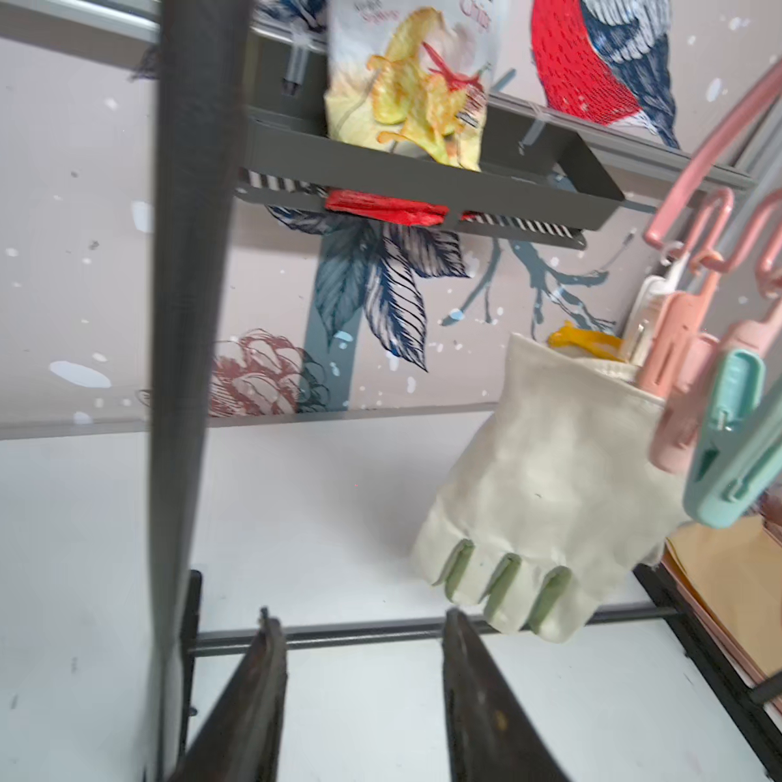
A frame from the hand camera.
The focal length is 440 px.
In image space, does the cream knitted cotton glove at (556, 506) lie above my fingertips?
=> Yep
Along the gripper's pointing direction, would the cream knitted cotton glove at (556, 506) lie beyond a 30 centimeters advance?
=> Nope
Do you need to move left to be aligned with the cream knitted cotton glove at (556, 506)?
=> Nope
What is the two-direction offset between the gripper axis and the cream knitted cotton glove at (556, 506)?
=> Right: 12.1 centimeters / down: 9.9 centimeters
